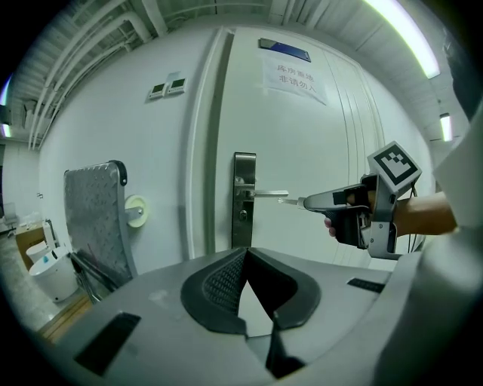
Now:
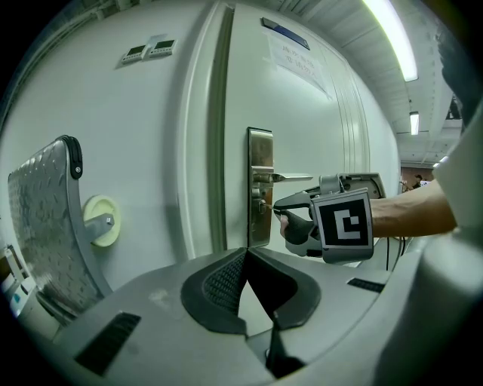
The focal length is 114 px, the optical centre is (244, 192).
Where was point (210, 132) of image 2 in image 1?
[208, 157]
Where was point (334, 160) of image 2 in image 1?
[335, 176]
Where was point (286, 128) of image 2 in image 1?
[272, 149]
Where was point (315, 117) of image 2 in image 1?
[309, 133]
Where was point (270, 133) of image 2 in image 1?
[254, 155]
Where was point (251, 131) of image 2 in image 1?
[237, 155]
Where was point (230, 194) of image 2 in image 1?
[218, 203]
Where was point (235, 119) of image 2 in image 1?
[226, 145]
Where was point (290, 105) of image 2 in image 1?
[278, 127]
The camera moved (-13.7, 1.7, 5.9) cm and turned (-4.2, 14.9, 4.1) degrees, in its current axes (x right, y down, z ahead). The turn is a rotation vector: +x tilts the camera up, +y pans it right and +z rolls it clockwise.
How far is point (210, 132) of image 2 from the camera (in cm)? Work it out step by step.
In image 1: (208, 157)
Lens distortion: too large to triangulate
Depth ≈ 25.0 cm
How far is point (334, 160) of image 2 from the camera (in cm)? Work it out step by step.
In image 1: (335, 176)
Lens distortion: too large to triangulate
Depth ≈ 40.8 cm
